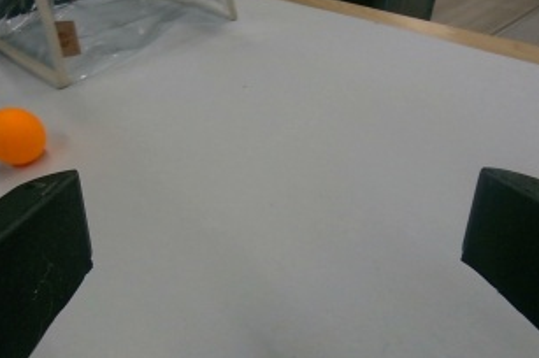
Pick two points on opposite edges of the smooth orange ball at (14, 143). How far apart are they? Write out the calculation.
Actual span ≈ 4.1 cm
Edges: (14, 107), (14, 165)
Span in the image = 165 - 107 = 58 px
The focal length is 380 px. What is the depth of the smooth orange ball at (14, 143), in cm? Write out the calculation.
Depth = focal length · actual span / span in the image = 380 · 4.1 / 58 = 26.9 cm
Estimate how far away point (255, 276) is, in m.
0.198
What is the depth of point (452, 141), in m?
0.270
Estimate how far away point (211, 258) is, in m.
0.208
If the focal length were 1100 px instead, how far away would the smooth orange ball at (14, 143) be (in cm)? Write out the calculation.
Depth = focal length · actual span / span in the image = 1100 · 4.1 / 58 = 77.8 cm
